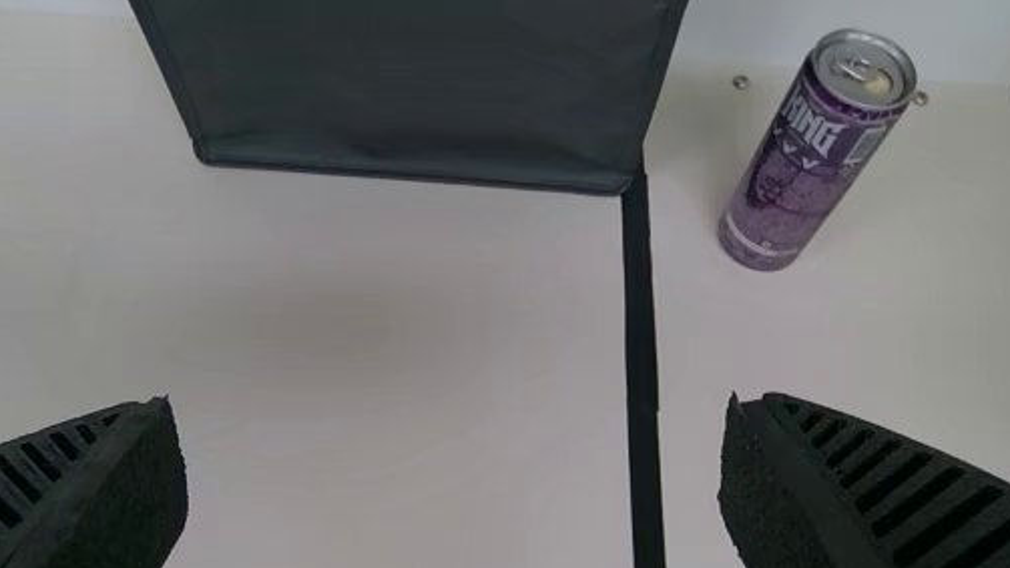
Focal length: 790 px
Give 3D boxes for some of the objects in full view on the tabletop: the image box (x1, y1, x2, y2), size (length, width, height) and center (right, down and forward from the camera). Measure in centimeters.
purple beverage can: [719, 30, 918, 271]; [6.8, 5.5, 14.2]; [17.8, -6.8, 47.9] cm

